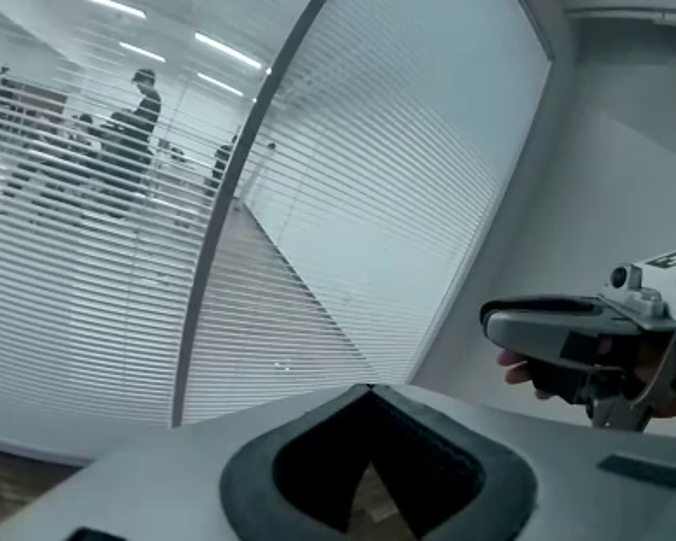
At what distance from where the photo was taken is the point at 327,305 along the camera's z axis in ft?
2.736

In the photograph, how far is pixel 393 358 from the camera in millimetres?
1104

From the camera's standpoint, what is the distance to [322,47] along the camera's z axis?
52.0cm

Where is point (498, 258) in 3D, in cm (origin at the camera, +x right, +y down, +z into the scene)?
(81.2, -5.7, 117.4)

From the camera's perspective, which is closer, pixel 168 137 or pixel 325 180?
pixel 168 137

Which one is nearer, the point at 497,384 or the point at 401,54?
the point at 401,54

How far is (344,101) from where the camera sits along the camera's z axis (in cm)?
60.4

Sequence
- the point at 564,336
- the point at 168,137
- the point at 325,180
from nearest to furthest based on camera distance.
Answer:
the point at 564,336 → the point at 168,137 → the point at 325,180

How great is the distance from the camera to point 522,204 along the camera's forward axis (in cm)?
111.5

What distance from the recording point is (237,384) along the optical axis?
2.602 ft

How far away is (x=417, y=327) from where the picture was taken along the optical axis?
3.596 feet

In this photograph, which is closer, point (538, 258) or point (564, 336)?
point (564, 336)

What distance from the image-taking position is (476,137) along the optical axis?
842mm

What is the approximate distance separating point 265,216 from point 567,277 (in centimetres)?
131.9

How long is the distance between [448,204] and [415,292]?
36.9 cm

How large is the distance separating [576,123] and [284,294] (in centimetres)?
168.9

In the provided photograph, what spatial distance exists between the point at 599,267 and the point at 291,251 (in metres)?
1.335

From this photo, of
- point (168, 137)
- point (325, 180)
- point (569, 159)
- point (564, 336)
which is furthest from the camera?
point (569, 159)

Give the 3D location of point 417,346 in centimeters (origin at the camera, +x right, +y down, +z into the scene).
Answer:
(36.4, 35.8, 115.3)

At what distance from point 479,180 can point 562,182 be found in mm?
576

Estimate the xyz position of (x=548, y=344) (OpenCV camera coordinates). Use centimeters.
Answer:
(12.4, 4.6, 12.4)

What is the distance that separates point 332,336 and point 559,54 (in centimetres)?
182.8

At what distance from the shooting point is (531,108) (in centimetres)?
91.7
